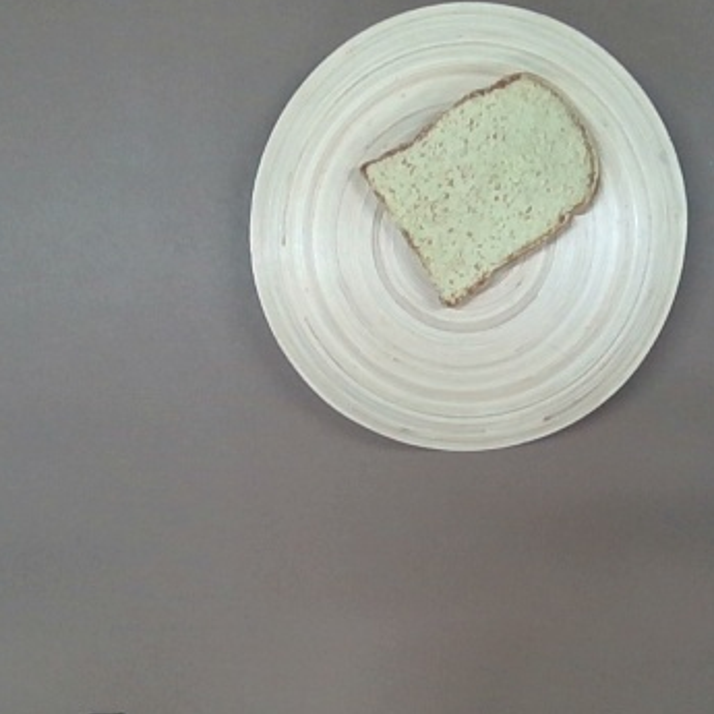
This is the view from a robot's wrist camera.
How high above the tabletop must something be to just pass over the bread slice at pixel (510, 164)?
4.1 cm

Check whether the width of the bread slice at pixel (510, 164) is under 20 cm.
yes

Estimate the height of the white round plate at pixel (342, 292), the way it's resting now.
4.0 cm

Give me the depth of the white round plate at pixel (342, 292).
58.9 cm

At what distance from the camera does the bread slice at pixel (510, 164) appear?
54.9 cm

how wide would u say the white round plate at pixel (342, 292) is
30.2 cm

